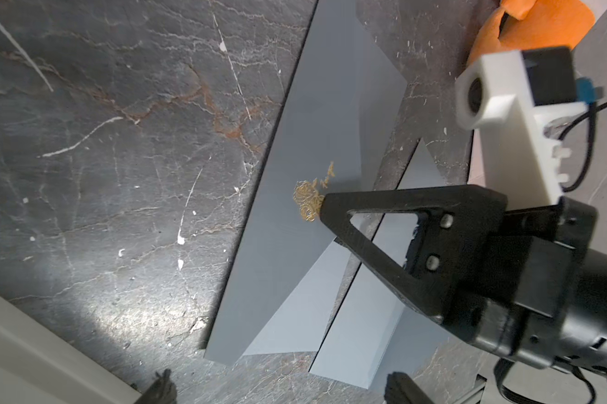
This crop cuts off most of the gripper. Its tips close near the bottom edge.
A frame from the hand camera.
aim check on the grey envelope at (285, 244), tolerance 0.8 centimeters
Yes or no?
No.

How far must I push the gripper forward so the fingertips line up with the grey envelope at (285, 244)?
Approximately 11.7 centimeters.

